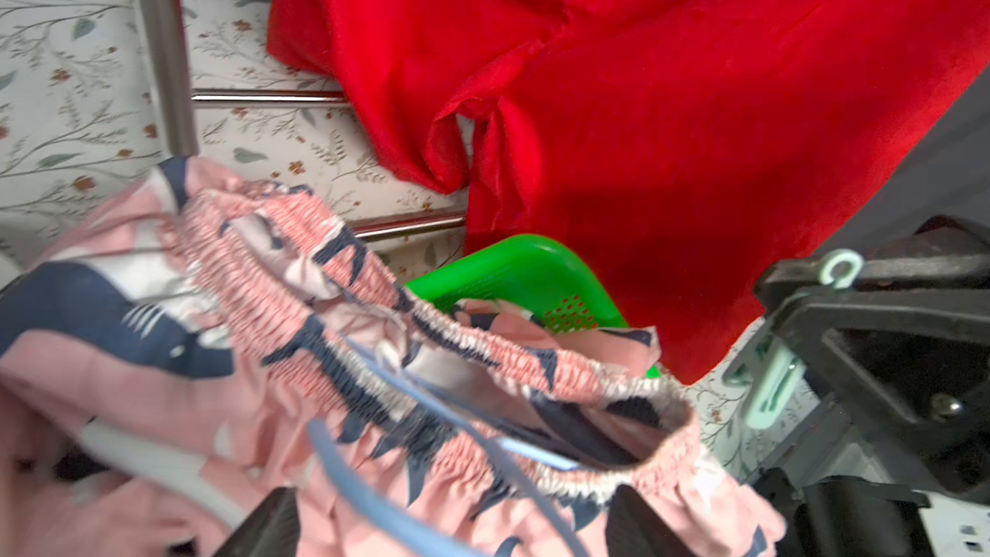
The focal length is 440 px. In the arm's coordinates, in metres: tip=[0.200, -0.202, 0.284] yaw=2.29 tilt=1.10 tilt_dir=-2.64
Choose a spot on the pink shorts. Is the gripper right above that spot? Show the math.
Pink shorts: pixel (153, 345)
Where the gripper would land: (355, 535)
Gap right in the picture: about -0.087 m
Gap up in the picture: about 0.057 m
Picture right, in the arm's axes = (cos(yaw), sin(yaw)) = (cos(2.29), sin(2.29)) = (-0.659, 0.752)
Picture up, in the arm's axes = (-sin(yaw), cos(yaw)) = (-0.752, -0.659)
Move = gap right * picture right + gap up * picture up = -0.087 * (-0.659, 0.752) + 0.057 * (-0.752, -0.659) = (0.014, -0.103) m
Goal = tip + move = (0.200, -0.202) + (0.014, -0.103) = (0.214, -0.305) m
Length of the move = sqrt(0.014^2 + (-0.103)^2) = 0.104 m
Lined up (within 0.02 m)? 0.104 >= 0.02, so no
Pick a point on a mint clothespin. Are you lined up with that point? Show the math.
Mint clothespin: pixel (775, 380)
Where the gripper would land: (355, 535)
Gap right in the picture: about 0.143 m
Gap up in the picture: about 0.048 m
Picture right, in the arm's axes = (cos(yaw), sin(yaw)) = (cos(2.29), sin(2.29)) = (-0.659, 0.752)
Picture up, in the arm's axes = (-sin(yaw), cos(yaw)) = (-0.752, -0.659)
Move = gap right * picture right + gap up * picture up = 0.143 * (-0.659, 0.752) + 0.048 * (-0.752, -0.659) = (-0.130, 0.076) m
Goal = tip + move = (0.200, -0.202) + (-0.130, 0.076) = (0.070, -0.126) m
Length of the move = sqrt((-0.130)^2 + 0.076^2) = 0.151 m
Lined up (within 0.02 m)? 0.151 >= 0.02, so no
